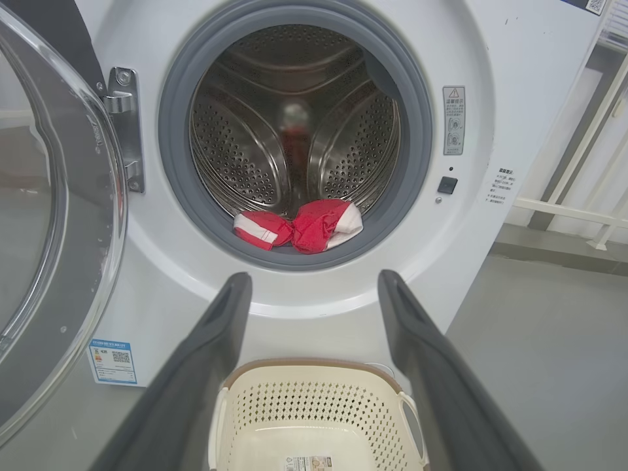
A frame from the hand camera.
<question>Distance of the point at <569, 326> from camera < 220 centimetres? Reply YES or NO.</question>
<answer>YES.</answer>
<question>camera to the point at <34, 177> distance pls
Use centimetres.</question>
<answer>Maybe 25.5 centimetres.</answer>
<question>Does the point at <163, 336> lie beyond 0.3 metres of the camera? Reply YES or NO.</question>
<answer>YES.</answer>
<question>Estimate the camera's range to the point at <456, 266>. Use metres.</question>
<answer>Roughly 0.479 metres from the viewpoint.</answer>
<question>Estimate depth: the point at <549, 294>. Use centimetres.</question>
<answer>About 121.9 centimetres from the camera.</answer>
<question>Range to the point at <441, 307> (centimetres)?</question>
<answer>Roughly 51.7 centimetres from the viewpoint.</answer>
